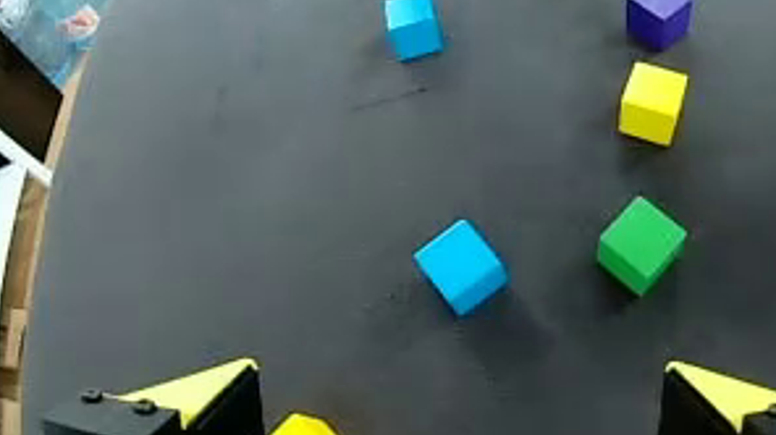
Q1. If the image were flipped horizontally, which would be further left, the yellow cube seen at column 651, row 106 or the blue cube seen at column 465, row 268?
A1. the yellow cube

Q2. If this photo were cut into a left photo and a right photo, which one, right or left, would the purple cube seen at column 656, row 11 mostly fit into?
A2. right

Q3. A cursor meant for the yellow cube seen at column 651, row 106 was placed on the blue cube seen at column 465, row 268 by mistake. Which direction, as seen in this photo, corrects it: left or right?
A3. right

